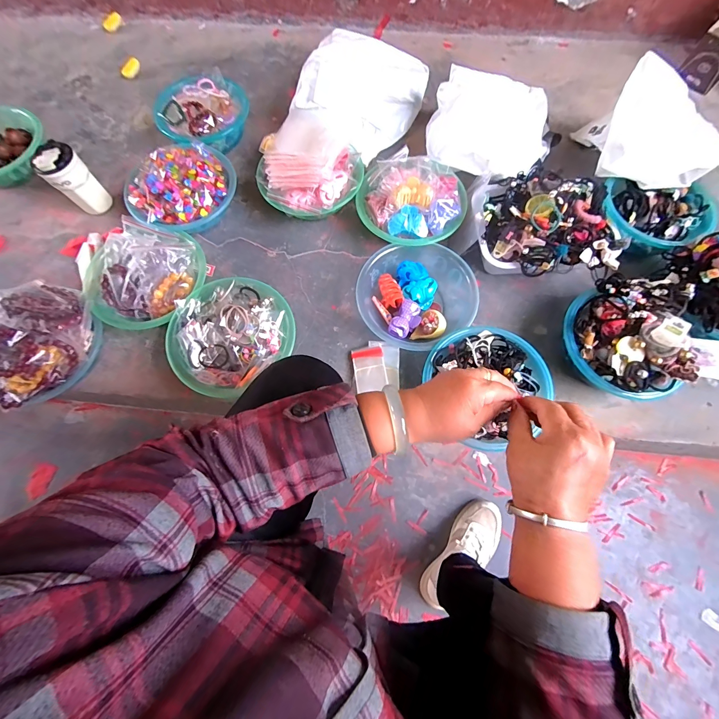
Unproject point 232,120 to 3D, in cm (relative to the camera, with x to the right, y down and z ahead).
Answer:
(-31.1, -58.7, 80.3)

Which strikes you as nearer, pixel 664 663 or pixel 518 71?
pixel 664 663

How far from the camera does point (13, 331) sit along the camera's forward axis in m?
0.591

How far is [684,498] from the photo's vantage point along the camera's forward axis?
78.0cm

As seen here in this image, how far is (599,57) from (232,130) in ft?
3.651

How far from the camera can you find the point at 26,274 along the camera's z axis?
0.767m

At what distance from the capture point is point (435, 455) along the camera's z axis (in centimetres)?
80.1

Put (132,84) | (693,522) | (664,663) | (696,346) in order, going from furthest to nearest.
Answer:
1. (132,84)
2. (693,522)
3. (664,663)
4. (696,346)

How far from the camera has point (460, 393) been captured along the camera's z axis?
30.7 centimetres

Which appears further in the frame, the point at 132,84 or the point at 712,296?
the point at 132,84

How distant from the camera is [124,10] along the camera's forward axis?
3.226ft

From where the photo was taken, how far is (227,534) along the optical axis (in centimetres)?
29.8

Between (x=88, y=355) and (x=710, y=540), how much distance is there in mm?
1413

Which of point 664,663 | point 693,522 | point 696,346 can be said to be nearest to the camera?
point 696,346

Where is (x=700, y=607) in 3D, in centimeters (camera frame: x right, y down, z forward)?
(73.7, 53.6, 70.6)

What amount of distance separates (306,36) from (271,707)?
1.428m

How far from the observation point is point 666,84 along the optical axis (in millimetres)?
661

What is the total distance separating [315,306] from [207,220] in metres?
0.303

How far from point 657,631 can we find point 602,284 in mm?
737

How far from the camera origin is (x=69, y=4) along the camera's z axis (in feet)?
3.198

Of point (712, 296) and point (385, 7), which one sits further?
point (385, 7)

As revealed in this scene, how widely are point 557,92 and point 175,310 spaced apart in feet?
3.826

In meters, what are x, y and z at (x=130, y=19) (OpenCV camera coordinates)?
(-0.699, -1.040, 0.999)
